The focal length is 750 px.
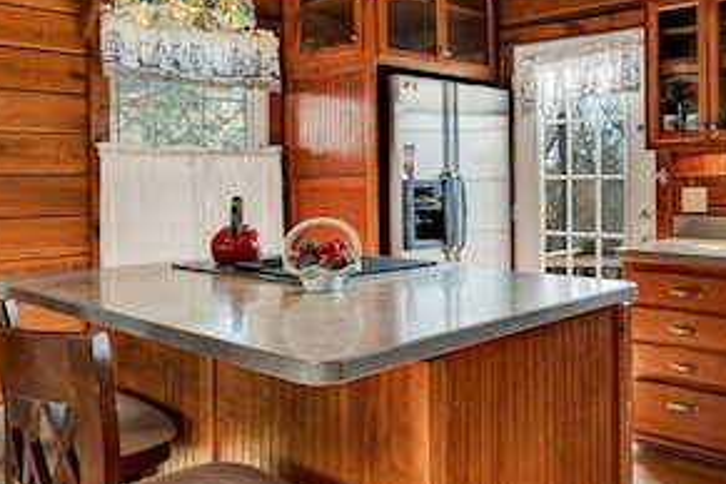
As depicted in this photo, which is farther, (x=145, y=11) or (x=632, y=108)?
(x=632, y=108)

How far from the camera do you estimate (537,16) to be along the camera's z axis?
419cm

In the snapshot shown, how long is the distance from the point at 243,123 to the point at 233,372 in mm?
2622

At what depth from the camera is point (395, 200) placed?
12.7 feet

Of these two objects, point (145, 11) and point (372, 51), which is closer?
point (145, 11)

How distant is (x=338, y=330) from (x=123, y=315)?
0.52 metres

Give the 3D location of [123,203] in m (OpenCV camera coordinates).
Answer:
(-1.13, -0.20, 3.80)

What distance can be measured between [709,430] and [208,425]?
6.74 ft

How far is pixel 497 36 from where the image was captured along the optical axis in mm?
4373

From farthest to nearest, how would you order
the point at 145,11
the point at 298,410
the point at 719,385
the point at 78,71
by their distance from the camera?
the point at 78,71, the point at 719,385, the point at 145,11, the point at 298,410

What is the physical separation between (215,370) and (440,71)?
8.67ft

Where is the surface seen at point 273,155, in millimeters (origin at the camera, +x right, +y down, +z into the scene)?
(-487, -497, 4323)

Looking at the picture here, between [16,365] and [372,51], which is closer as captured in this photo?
[16,365]

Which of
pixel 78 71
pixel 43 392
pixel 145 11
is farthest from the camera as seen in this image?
pixel 78 71

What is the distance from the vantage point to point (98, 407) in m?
1.17

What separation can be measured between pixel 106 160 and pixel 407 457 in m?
2.75

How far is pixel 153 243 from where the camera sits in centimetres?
391

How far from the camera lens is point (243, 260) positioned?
101 inches

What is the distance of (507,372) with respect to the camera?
1.61 meters

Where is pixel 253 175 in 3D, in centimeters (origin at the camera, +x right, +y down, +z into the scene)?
(-58, -38, 425)

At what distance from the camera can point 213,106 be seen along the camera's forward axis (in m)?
4.13

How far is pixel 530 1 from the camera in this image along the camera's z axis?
423 centimetres

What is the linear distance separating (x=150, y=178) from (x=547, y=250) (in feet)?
7.13
